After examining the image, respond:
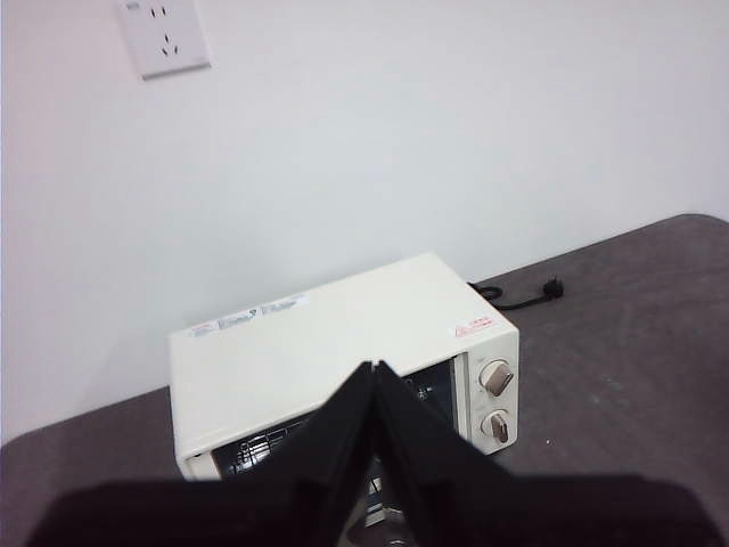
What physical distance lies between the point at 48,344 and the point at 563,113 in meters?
0.900

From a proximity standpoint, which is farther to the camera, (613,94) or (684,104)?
(684,104)

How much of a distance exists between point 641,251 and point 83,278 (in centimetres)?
97.8

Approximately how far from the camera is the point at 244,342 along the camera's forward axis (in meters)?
0.587

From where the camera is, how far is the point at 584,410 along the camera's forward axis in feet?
2.307

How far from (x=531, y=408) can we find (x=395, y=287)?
267 mm

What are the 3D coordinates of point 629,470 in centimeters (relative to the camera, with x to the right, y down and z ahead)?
(30.5, 23.3, 62.0)

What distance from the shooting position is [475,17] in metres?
0.765

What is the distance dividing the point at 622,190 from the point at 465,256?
0.351 m

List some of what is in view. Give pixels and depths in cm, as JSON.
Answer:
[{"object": "oven", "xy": [343, 354], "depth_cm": 54.6}]

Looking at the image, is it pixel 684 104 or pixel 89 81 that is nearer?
pixel 89 81

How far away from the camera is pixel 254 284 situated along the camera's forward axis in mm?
840

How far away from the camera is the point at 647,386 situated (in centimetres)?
72.4

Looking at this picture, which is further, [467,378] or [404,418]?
[467,378]

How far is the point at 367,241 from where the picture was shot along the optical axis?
2.877 ft

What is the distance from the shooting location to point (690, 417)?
670mm

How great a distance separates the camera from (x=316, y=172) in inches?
31.08

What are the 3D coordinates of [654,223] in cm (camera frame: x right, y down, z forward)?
(59.2, -10.7, 109.5)
